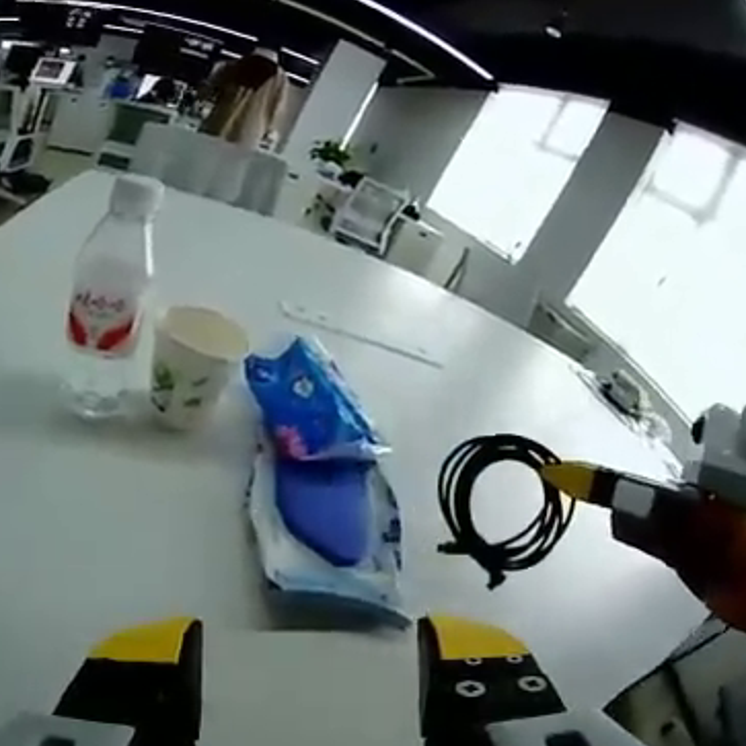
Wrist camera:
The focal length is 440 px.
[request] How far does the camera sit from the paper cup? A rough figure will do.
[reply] 29 centimeters
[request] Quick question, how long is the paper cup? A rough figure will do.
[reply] 9 centimeters
